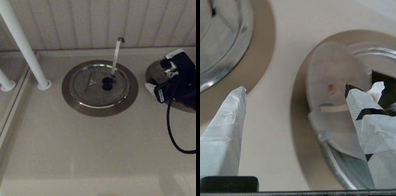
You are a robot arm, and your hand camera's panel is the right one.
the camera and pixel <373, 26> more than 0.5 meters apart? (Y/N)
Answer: N.
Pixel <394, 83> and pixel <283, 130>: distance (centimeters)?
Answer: Approximately 18.9 centimeters.
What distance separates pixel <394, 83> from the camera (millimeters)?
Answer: Around 279 millimeters.
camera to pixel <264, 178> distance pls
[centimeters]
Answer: 17.5 centimeters.
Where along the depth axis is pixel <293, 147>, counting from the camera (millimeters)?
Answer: Around 201 millimeters.
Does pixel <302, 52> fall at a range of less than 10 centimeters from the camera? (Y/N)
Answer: N.
